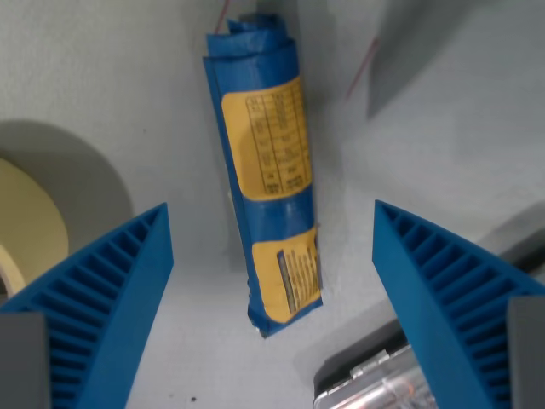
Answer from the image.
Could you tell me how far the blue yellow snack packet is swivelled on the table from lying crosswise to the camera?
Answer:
83°
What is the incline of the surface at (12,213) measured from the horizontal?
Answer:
89°
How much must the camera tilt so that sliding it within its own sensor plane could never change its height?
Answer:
26°
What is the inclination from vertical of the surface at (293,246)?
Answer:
79°
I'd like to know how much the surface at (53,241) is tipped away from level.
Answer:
89°
